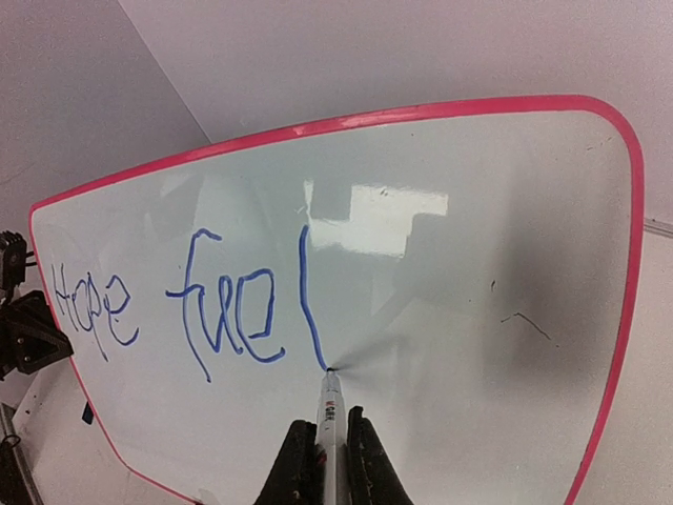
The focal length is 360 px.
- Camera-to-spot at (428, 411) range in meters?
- 0.153 meters
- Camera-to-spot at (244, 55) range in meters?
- 0.495 meters
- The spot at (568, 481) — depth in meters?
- 0.135 meters
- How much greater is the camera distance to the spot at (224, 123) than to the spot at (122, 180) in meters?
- 0.501 meters
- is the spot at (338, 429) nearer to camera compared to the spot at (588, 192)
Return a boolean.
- true
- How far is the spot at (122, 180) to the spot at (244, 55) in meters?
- 0.407 meters
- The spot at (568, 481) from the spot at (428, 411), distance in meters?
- 0.093 meters
